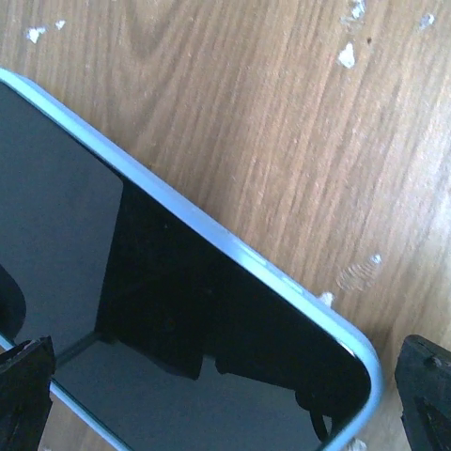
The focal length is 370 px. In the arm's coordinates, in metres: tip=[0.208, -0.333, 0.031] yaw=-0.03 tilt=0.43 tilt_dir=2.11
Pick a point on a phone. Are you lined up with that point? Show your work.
Phone: pixel (191, 347)
Where the gripper would land: (231, 346)
Gap right in the image ≈ -0.012 m
Gap up in the image ≈ -0.001 m
Image right, in the arm's axes = (cos(yaw), sin(yaw)) = (cos(-0.03), sin(-0.03)) = (1.000, -0.030)
Image up, in the arm's axes = (-sin(yaw), cos(yaw)) = (0.030, 1.000)
Move = gap right · image right + gap up · image up = -0.012 · (1.000, -0.030) + (-0.001) · (0.030, 1.000) = (-0.012, -0.001) m
Goal = tip + move = (0.208, -0.333) + (-0.012, -0.001) = (0.196, -0.334) m
Distance to move = √((-0.012)² + (-0.001)²) = 0.012 m
Lined up (within 0.02 m)? 0.012 < 0.02, so yes
